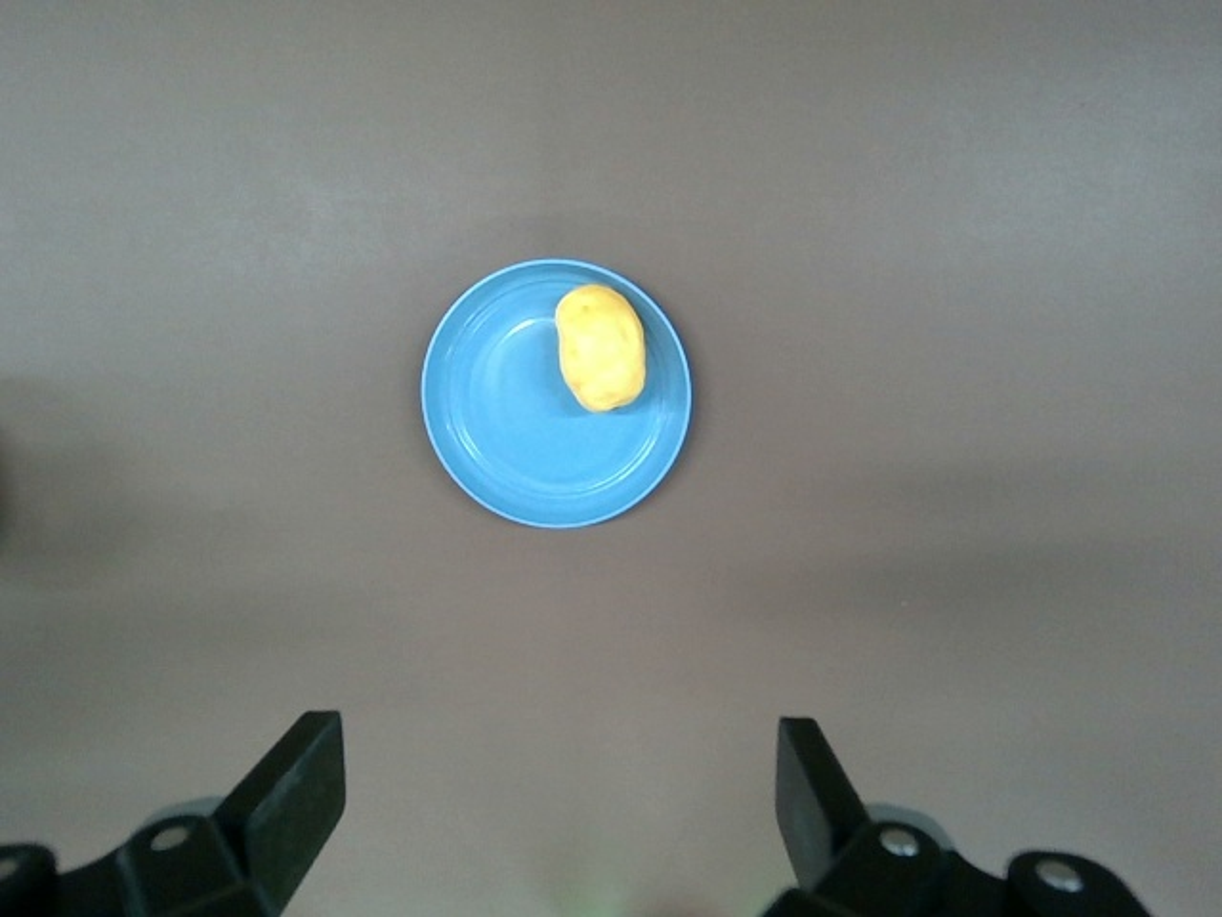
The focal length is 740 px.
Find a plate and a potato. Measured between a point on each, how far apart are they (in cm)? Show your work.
Plate: at (533, 440), depth ≈ 57.2 cm
Potato: at (602, 348), depth ≈ 50.8 cm
Difference across the image ≈ 8.2 cm
Depth difference = 57.2 − 50.8 = 6.4 cm
Straight-line distance = √(difference across the image² + depth difference²) = √(8.2² + 6.4²) = 10.4 cm
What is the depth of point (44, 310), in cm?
57.1
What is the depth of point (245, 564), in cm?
60.6
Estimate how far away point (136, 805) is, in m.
0.65
